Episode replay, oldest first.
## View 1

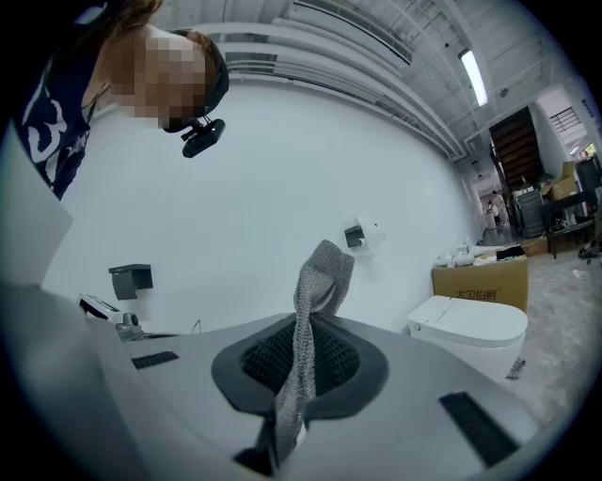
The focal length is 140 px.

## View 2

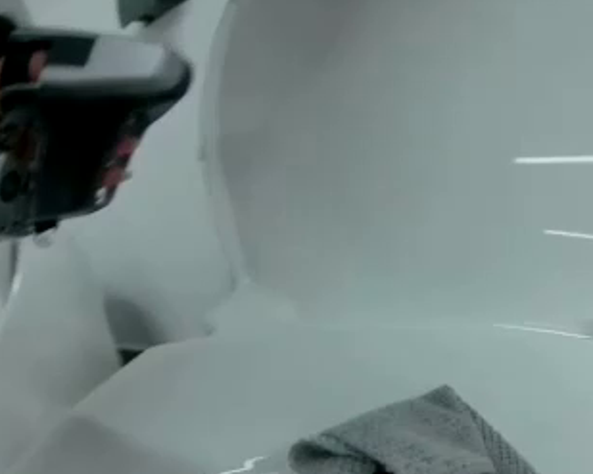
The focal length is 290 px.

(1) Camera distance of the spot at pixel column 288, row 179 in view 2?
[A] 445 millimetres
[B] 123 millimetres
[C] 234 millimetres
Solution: C
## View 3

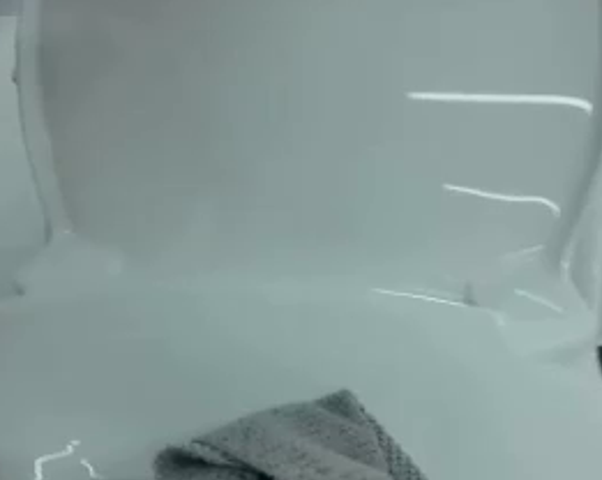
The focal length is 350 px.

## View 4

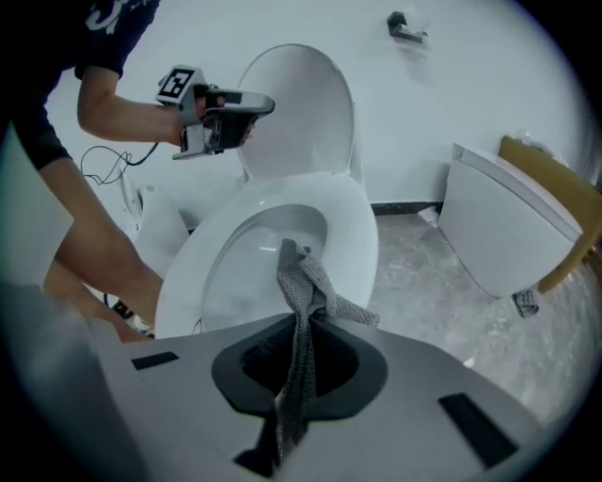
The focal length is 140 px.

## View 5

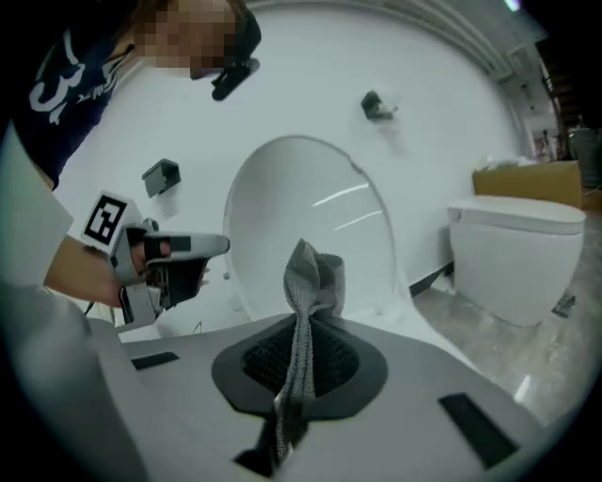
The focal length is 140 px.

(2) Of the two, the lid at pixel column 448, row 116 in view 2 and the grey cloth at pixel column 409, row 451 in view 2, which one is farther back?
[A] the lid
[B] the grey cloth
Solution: A
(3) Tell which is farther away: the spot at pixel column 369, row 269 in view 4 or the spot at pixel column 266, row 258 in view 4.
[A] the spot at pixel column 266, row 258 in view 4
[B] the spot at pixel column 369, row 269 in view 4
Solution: A
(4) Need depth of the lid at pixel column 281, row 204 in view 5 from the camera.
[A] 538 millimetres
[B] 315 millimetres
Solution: B
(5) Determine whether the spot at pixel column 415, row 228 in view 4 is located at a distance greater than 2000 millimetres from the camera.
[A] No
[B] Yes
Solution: A
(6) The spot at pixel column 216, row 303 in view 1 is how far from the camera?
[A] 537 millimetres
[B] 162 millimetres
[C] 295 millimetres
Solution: A
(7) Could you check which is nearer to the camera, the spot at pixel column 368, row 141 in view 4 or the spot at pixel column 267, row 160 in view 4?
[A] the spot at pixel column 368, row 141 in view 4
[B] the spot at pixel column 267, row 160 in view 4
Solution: B
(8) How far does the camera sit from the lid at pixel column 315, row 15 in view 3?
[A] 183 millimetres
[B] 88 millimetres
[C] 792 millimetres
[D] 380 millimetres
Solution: A
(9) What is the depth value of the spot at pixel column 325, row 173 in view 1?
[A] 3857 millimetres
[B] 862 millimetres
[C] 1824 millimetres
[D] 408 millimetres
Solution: B
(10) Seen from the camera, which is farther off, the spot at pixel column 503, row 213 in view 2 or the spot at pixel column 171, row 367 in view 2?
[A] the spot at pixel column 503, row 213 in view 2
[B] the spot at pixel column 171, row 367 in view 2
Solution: B
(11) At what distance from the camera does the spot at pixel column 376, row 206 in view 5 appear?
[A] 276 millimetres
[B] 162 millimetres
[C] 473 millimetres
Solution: A
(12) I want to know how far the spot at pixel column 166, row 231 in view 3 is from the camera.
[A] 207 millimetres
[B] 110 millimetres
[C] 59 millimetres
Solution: A
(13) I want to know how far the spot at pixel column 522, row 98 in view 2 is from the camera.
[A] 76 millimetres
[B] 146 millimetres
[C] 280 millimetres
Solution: B
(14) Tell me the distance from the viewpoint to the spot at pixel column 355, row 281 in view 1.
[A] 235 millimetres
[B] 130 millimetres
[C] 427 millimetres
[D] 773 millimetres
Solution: D
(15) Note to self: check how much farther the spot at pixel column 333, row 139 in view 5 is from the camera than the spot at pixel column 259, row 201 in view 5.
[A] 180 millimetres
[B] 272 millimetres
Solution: B
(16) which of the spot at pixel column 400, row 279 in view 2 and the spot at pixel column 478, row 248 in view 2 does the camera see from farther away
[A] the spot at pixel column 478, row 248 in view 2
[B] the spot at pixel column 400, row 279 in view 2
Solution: B
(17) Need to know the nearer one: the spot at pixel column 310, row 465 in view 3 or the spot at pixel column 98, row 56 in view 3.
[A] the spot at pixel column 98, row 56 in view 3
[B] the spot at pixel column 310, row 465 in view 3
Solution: B
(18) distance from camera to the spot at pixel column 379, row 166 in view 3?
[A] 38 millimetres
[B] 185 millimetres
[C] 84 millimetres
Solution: B
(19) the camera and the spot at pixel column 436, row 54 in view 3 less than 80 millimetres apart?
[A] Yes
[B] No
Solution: B
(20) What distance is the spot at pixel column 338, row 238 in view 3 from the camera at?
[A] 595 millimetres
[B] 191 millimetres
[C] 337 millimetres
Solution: B
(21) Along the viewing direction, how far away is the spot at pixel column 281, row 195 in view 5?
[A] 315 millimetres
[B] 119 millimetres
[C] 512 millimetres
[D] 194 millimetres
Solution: A
